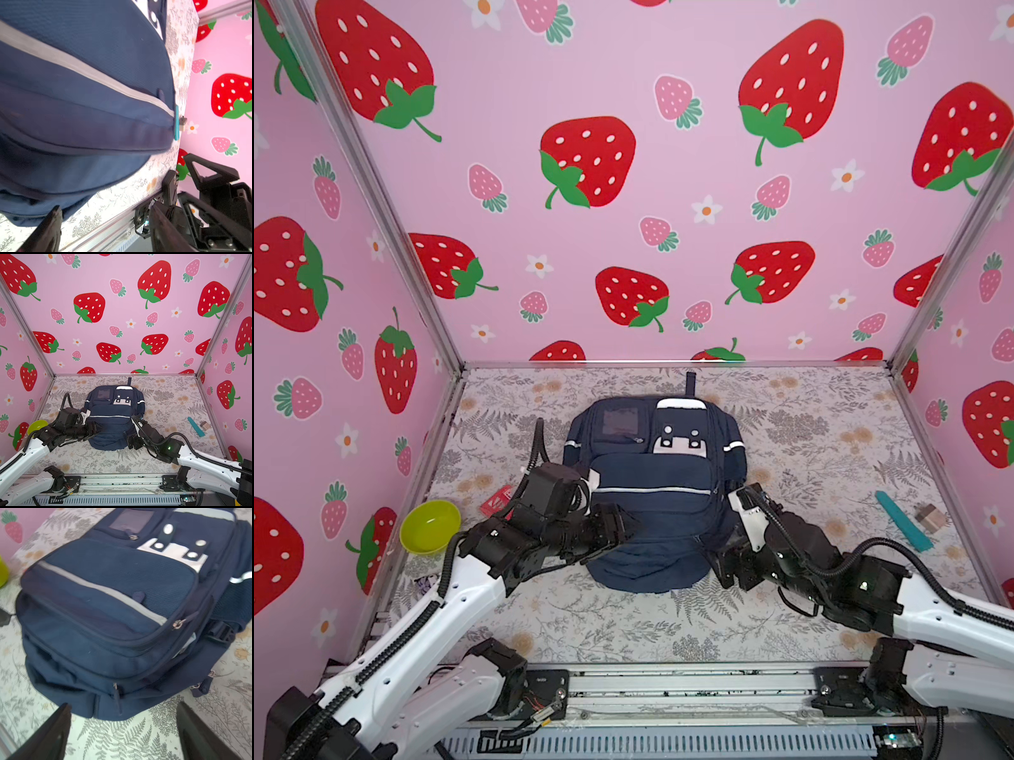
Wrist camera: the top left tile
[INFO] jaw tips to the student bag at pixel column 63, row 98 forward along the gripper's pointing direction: 4 cm
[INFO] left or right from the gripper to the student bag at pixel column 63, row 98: left
